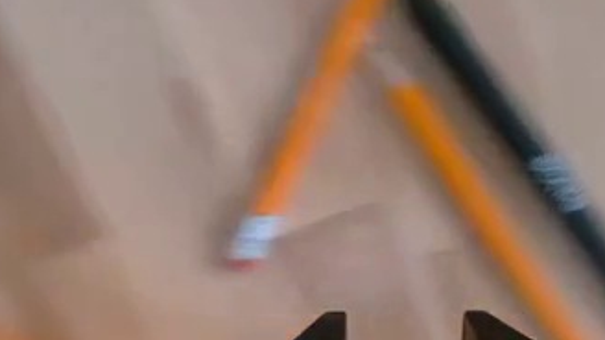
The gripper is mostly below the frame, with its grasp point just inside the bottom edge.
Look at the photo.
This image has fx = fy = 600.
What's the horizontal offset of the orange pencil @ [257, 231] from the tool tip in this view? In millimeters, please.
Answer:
Estimate: 39 mm left.
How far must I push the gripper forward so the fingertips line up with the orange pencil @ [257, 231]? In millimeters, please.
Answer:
Estimated 68 mm.
